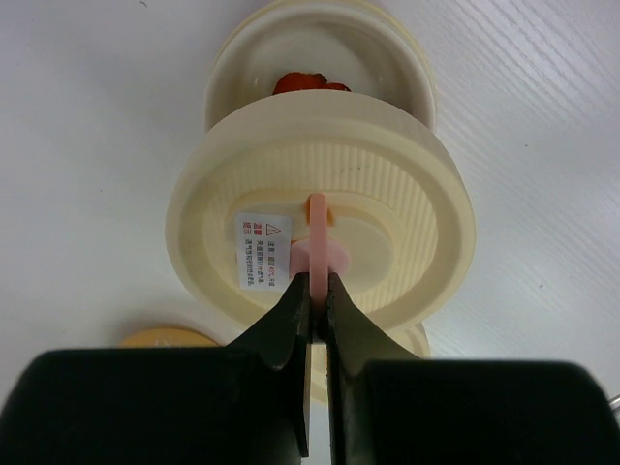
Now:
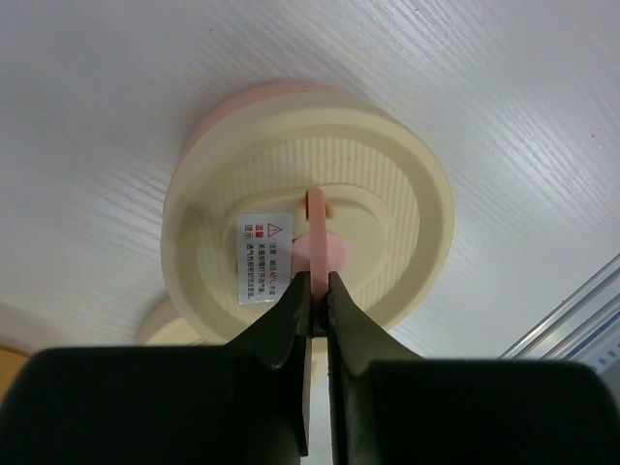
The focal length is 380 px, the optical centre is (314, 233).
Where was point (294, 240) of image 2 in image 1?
moved
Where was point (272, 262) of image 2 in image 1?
moved
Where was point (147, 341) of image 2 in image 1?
hidden
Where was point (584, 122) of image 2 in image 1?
out of view
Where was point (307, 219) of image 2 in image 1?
moved
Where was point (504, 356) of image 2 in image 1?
on the gripper
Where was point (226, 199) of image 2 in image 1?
moved
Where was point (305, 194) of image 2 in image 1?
moved
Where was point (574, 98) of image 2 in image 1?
out of view
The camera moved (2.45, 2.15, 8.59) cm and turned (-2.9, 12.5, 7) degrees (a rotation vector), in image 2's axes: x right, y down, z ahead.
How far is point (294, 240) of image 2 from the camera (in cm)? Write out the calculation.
Match in image 1: it moved, so can't triangulate
Depth: about 14.0 cm
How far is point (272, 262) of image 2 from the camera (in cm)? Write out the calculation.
Match in image 1: it moved, so can't triangulate
Depth: about 14.3 cm
